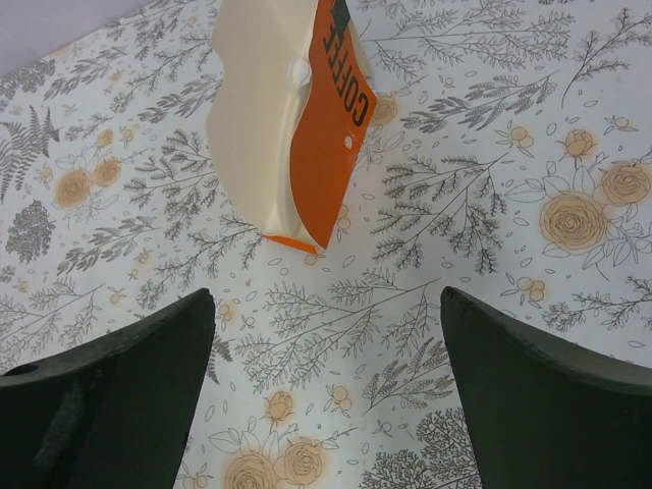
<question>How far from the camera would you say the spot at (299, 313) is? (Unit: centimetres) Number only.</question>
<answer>29.3</answer>
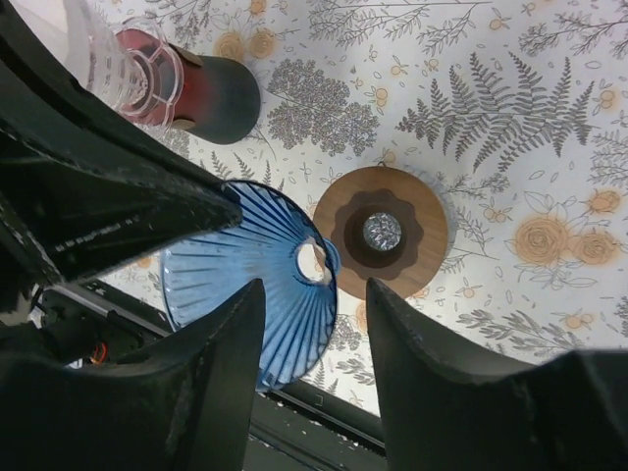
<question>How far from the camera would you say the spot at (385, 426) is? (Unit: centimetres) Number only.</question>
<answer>11.2</answer>
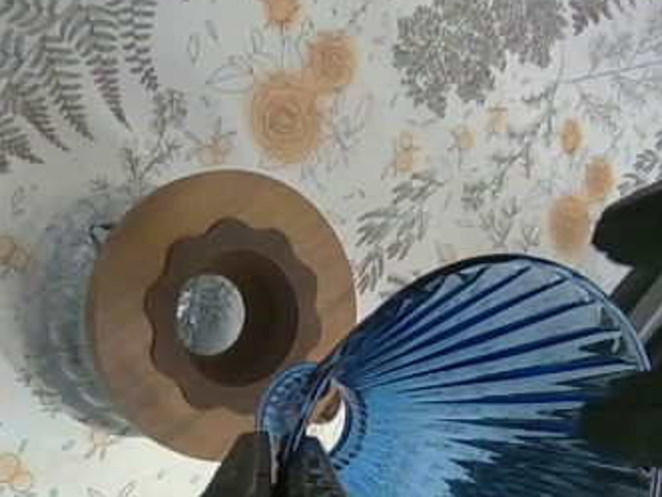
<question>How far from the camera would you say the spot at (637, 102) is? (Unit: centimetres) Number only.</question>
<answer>56.0</answer>
